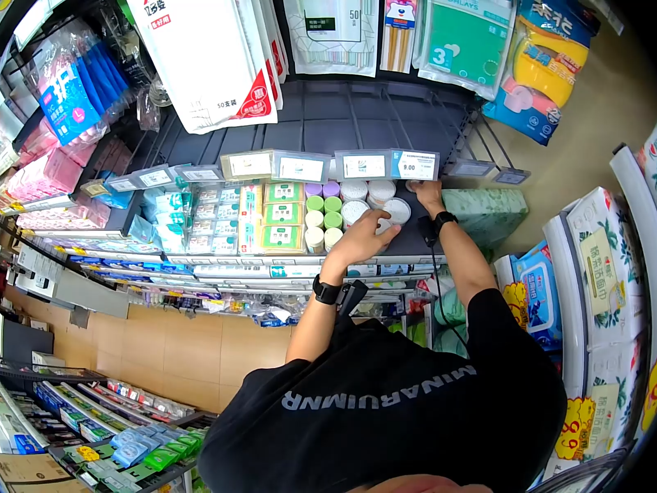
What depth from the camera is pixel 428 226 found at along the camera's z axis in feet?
1.875

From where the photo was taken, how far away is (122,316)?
1584 millimetres

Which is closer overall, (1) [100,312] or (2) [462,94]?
(2) [462,94]

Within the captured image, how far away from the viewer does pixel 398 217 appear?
0.652 m

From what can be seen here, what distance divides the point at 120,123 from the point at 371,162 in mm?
635

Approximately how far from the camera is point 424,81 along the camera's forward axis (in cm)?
42.3

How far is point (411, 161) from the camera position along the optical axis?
13.28 inches

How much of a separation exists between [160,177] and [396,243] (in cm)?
57.3

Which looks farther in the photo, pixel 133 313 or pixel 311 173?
pixel 133 313

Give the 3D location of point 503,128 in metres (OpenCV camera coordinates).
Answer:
(0.485, -0.313, 0.511)

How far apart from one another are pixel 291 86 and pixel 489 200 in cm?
70.1

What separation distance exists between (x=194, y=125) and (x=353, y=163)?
23.4 centimetres

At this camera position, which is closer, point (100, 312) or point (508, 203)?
point (508, 203)

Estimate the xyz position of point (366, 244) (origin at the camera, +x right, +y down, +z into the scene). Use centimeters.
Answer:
(6.6, -0.3, 43.6)

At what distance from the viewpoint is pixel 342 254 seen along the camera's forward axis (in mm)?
427

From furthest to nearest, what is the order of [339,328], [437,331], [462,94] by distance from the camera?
[437,331], [339,328], [462,94]

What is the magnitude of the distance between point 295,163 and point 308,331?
0.289 m

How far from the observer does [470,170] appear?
35.6 cm

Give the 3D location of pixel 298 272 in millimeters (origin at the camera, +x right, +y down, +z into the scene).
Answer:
(-100, 87, 858)

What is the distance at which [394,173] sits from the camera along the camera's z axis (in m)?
0.347

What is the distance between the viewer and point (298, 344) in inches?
17.58

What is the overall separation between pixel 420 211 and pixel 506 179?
0.262 meters

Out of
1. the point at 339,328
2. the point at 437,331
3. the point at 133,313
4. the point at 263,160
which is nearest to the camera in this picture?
the point at 263,160
